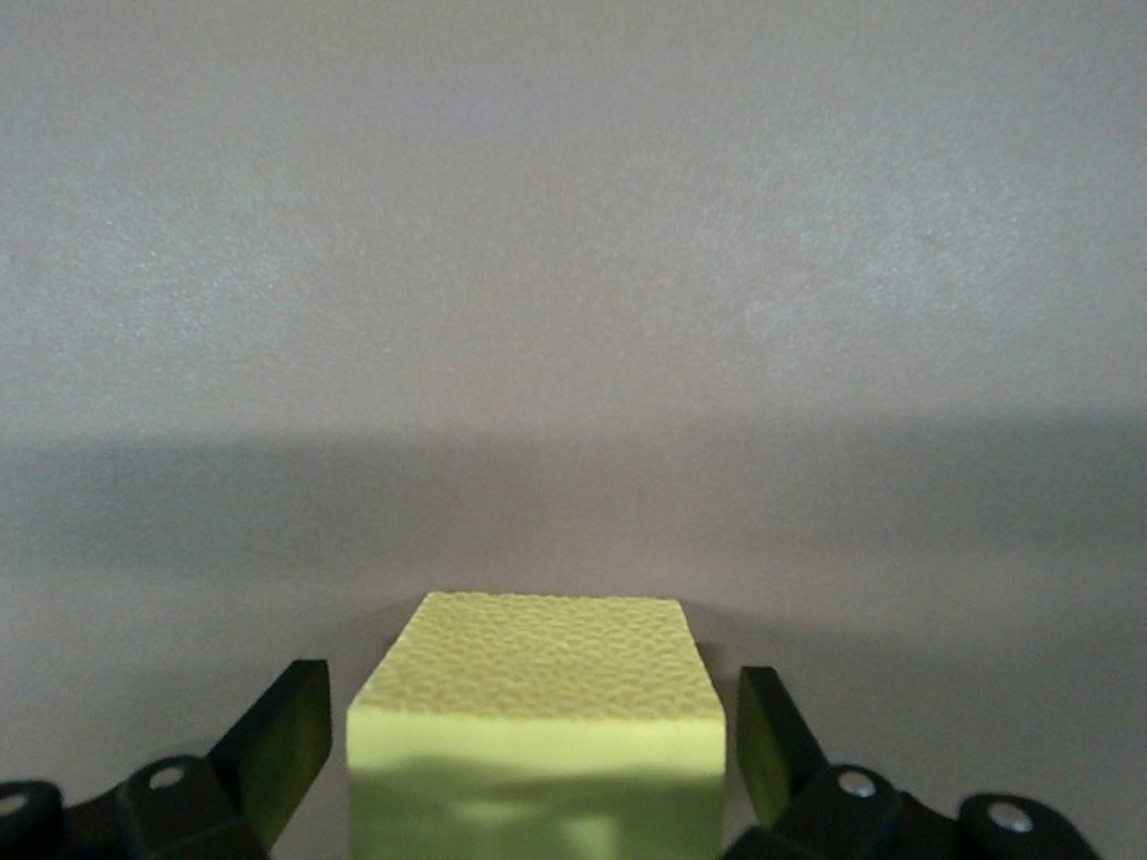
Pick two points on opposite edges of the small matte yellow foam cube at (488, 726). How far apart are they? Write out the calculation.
Actual size ≈ 5.8 cm
Edge pixels: (348, 726), (723, 726)
Apparent size = 723 − 348 = 375 px
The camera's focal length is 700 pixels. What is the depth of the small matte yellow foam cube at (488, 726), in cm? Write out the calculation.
Depth = focal length × actual size / apparent size = 700 × 5.8 / 375 = 10.8 cm
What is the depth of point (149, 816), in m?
0.09
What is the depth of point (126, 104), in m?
0.15
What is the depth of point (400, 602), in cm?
16.4
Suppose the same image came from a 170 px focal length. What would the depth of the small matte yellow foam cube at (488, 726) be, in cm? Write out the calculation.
Depth = focal length × actual size / apparent size = 170 × 5.8 / 375 = 2.6 cm
